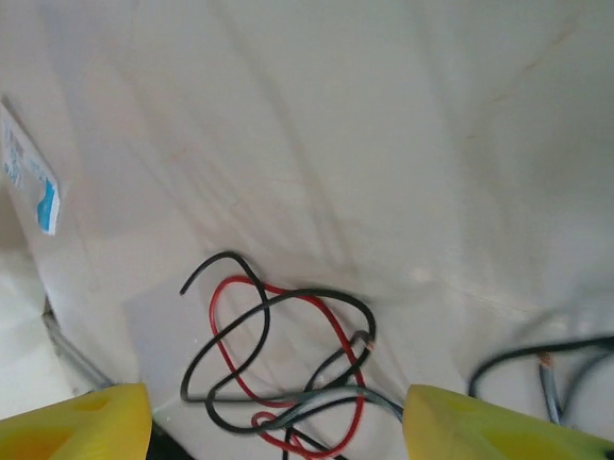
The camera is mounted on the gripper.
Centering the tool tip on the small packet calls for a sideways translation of 24.1 cm to the left.
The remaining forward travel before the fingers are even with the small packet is 32.3 cm.
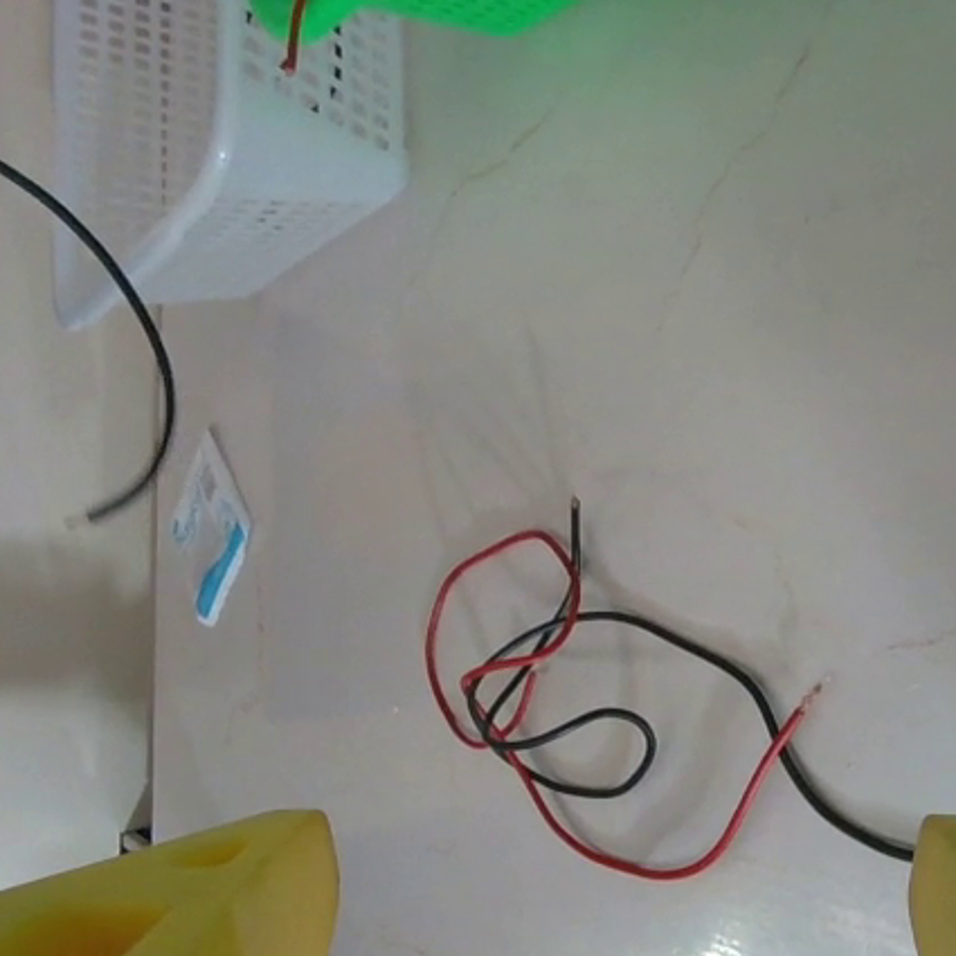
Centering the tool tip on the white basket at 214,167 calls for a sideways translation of 15.7 cm to the left.
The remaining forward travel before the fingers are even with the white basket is 29.6 cm.
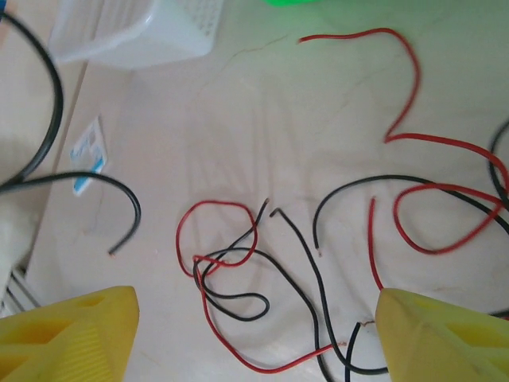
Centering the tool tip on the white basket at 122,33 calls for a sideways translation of 13.0 cm to the left.
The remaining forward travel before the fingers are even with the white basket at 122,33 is 26.5 cm.
